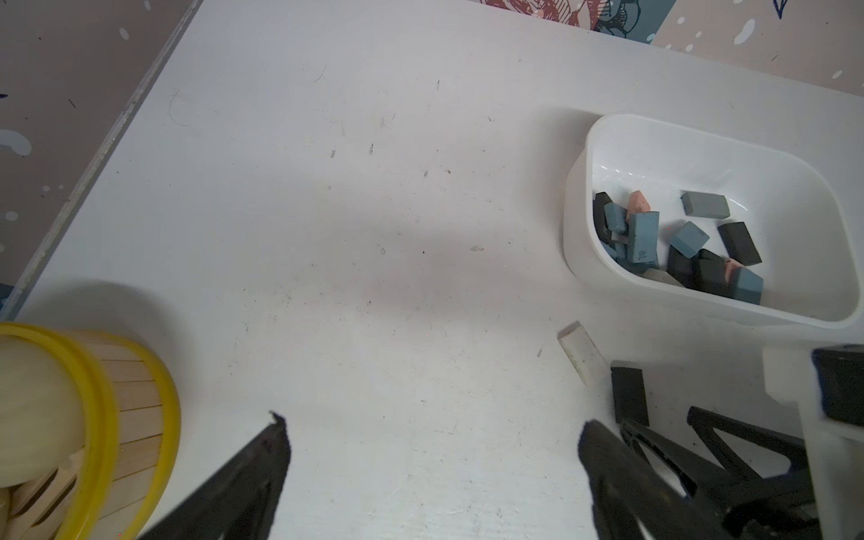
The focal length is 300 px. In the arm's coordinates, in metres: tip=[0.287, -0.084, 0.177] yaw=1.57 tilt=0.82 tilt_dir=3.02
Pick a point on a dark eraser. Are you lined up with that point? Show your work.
Dark eraser: at (736, 239)
Spot straight below the gripper: (405, 400)
Offset right in the picture ≈ 0.347 m
Offset up in the picture ≈ 0.144 m
Picture right, in the arm's axes = (cos(yaw), sin(yaw)) = (cos(1.57), sin(1.57)) = (0.001, 1.000)
Picture up, in the arm's axes = (-sin(yaw), cos(yaw)) = (-1.000, 0.001)
Move = offset right * picture right + offset up * picture up = 0.347 * (0.001, 1.000) + 0.144 * (-1.000, 0.001) = (-0.144, 0.347) m
Goal = tip + move = (0.287, -0.084) + (-0.144, 0.347) = (0.143, 0.263) m
Distance to move = sqrt((-0.144)^2 + 0.347^2) = 0.376 m
Lined up (within 0.02 m)? 0.376 >= 0.02, so no
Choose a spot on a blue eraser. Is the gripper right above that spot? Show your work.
Blue eraser: at (688, 240)
Spot straight below the gripper: (405, 400)
Offset right in the picture ≈ 0.277 m
Offset up in the picture ≈ 0.135 m
Picture right, in the arm's axes = (cos(yaw), sin(yaw)) = (cos(1.57), sin(1.57)) = (0.001, 1.000)
Picture up, in the arm's axes = (-sin(yaw), cos(yaw)) = (-1.000, 0.001)
Move = offset right * picture right + offset up * picture up = 0.277 * (0.001, 1.000) + 0.135 * (-1.000, 0.001) = (-0.135, 0.277) m
Goal = tip + move = (0.287, -0.084) + (-0.135, 0.277) = (0.152, 0.193) m
Distance to move = sqrt((-0.135)^2 + 0.277^2) = 0.308 m
Lined up (within 0.02 m)? 0.308 >= 0.02, so no
